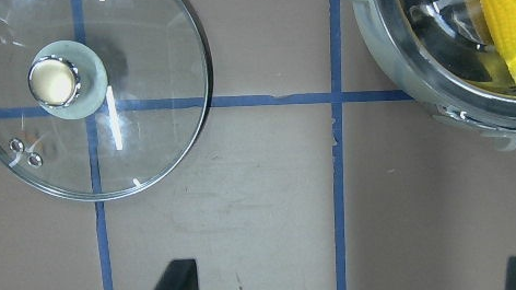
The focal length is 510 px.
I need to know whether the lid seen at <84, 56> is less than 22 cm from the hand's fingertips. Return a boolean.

False

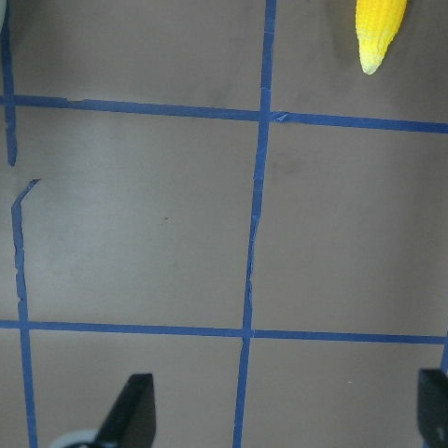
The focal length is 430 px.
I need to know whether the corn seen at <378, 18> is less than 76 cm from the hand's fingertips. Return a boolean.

True

